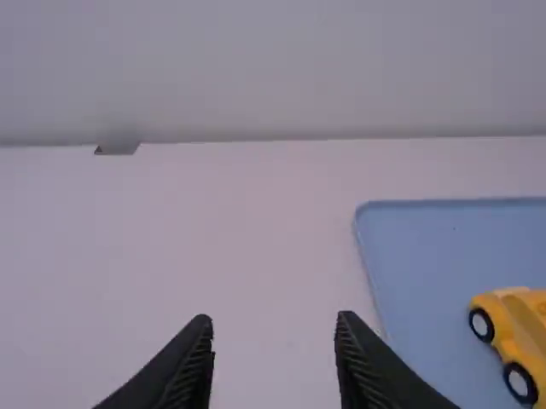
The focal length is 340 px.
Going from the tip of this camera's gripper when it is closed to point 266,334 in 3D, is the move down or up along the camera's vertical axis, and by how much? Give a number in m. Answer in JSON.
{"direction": "down", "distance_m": 0.080}

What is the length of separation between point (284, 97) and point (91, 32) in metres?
0.286

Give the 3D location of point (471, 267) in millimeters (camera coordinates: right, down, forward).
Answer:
(212, 63, 357)

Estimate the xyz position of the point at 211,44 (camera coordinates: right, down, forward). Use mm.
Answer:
(-90, -234, 474)

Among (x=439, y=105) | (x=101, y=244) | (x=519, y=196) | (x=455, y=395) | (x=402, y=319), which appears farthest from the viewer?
(x=439, y=105)

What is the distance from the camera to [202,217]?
420 millimetres

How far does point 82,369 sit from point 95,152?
363 mm

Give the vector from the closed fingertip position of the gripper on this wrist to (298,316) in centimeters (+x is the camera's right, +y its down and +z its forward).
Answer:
(2.2, 6.8, 22.4)

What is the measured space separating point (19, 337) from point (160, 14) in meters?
0.415

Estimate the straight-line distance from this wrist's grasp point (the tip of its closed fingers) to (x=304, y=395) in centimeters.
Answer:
20.9

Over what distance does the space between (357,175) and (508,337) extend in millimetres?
273

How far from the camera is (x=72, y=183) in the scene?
0.473m

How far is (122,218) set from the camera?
0.419m

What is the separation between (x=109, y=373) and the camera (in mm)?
280

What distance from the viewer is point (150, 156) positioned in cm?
52.6

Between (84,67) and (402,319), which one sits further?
(84,67)

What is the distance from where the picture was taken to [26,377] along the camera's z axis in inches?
10.93

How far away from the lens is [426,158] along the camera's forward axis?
0.516 m

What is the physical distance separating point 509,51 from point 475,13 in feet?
0.282

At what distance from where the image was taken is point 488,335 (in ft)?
0.930

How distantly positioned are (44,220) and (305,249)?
32.9cm

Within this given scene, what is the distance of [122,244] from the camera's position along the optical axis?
38.7 centimetres

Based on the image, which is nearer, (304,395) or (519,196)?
(304,395)

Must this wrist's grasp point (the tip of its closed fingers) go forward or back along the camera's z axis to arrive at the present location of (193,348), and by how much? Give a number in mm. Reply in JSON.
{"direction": "back", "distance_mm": 22}

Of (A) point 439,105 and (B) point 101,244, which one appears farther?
(A) point 439,105

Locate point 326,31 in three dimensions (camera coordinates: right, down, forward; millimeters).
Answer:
(73, -245, 461)

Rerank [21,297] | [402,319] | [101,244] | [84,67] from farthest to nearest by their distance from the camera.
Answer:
[84,67] → [101,244] → [21,297] → [402,319]
